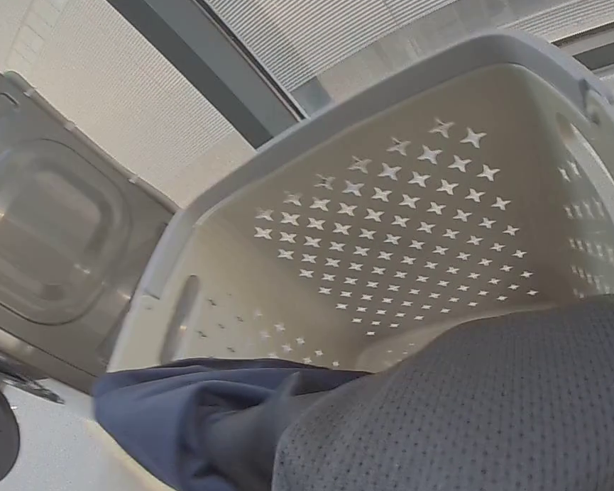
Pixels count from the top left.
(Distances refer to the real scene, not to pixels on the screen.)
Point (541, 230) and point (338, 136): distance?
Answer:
212 mm.
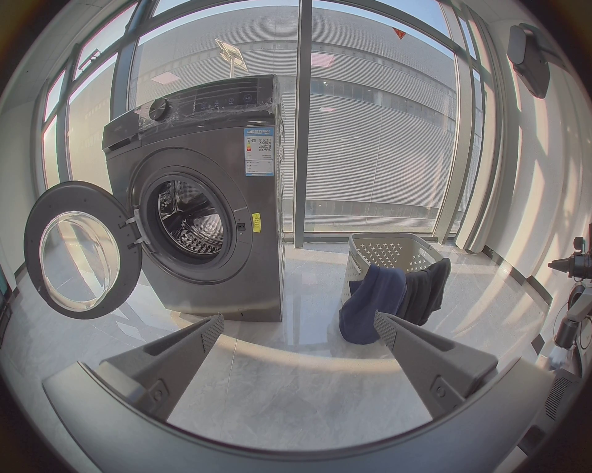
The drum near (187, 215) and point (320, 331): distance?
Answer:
740 mm.
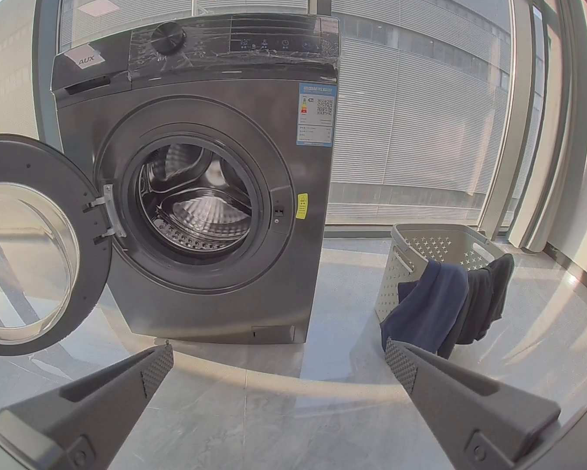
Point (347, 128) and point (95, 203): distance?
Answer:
1159 mm.
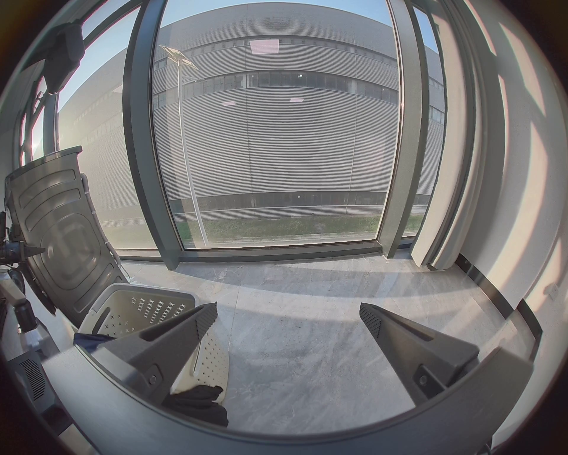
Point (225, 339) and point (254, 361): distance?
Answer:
155 mm.
